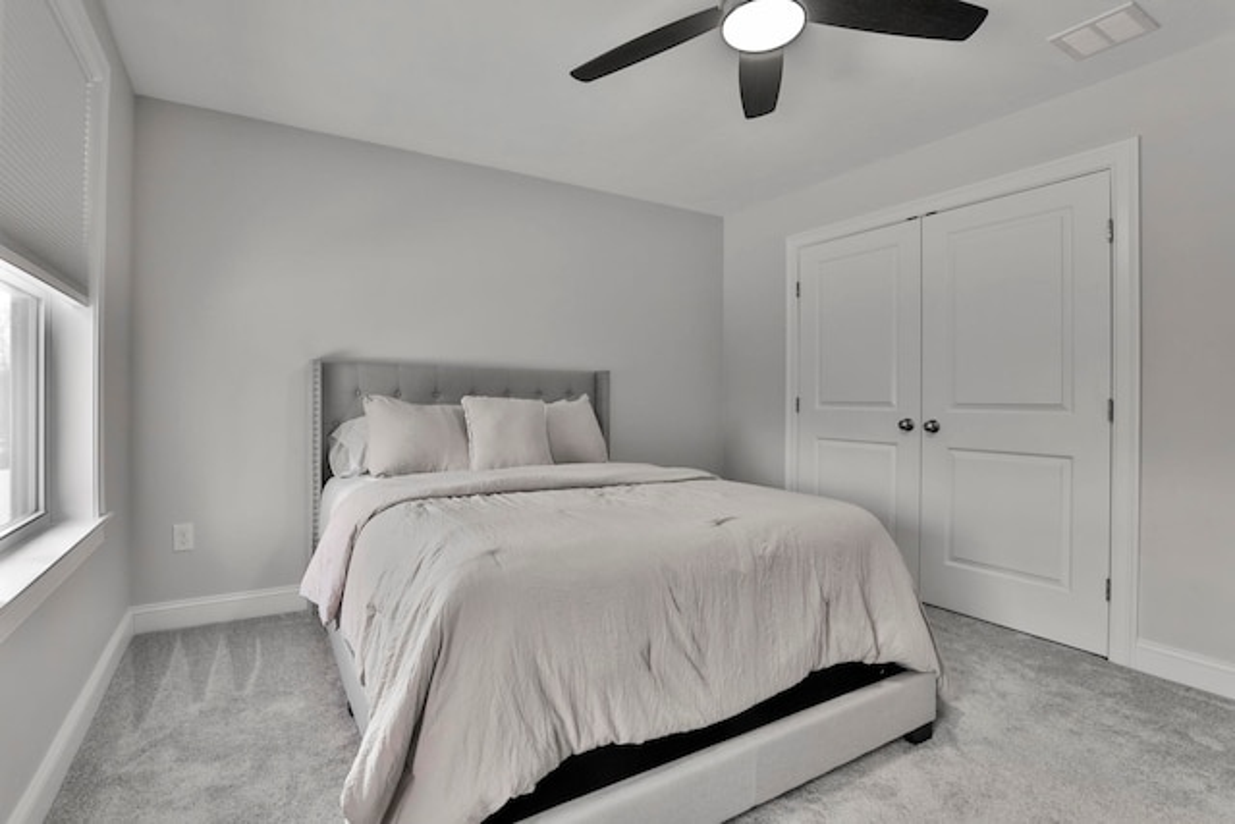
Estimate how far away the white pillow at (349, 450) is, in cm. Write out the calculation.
Opposite edges: (349, 419), (348, 478)
True span ≈ 25.9 cm
Span in the image = √((349 − 348)² + (478 − 419)²) = 59 px
Focal length ≈ 610 px
Depth = focal length × true span / span in the image = 610 × 25.9 / 59 = 267.8 cm
